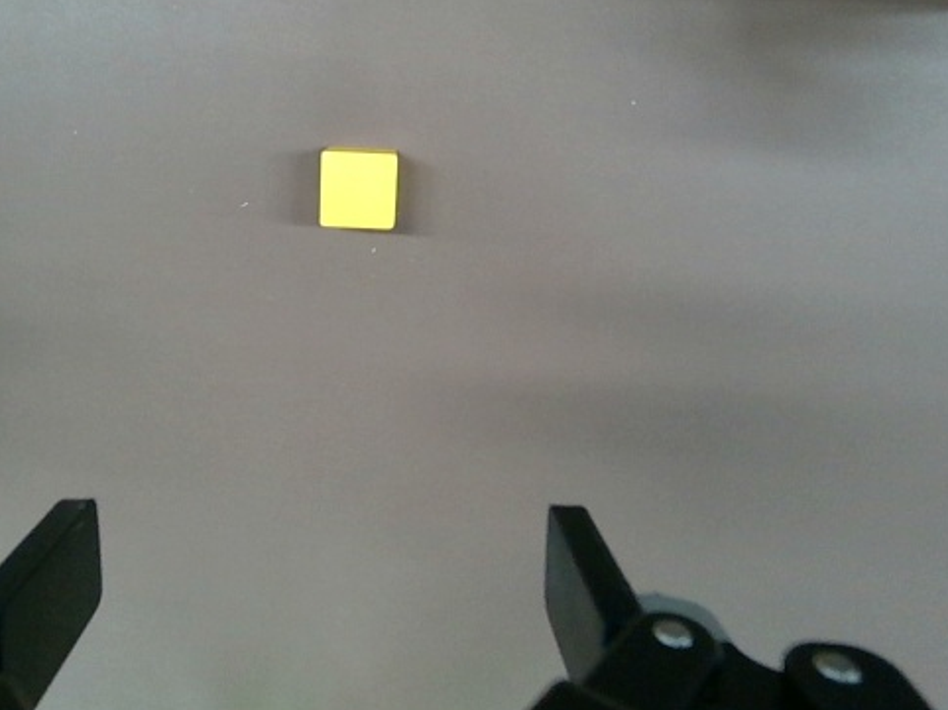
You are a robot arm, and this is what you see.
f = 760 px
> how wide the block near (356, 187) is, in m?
0.054 metres.
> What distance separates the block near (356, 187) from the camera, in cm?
50.3 centimetres.
